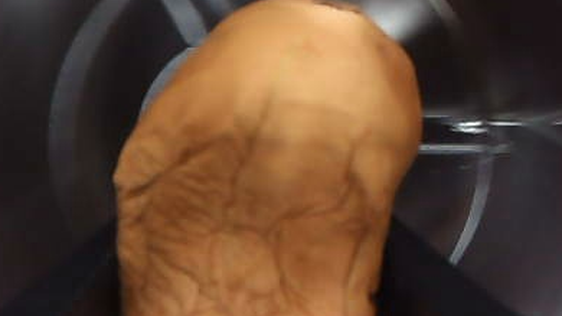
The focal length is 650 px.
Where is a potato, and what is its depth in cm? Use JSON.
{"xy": [262, 227], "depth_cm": 9.6}
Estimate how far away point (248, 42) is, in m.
0.105
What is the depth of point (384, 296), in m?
0.102
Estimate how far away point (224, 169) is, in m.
0.098
